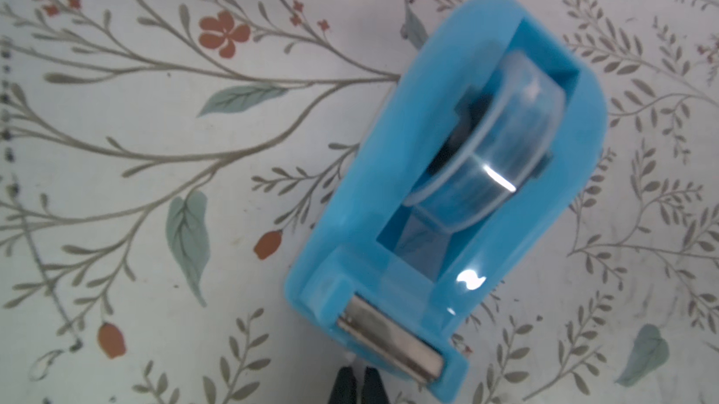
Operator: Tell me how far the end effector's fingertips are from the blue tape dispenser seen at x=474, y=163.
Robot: About 74 millimetres.
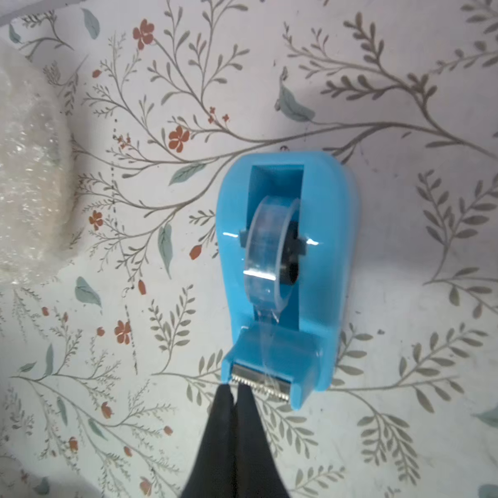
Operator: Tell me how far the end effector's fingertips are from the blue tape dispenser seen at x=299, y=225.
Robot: About 62 millimetres.
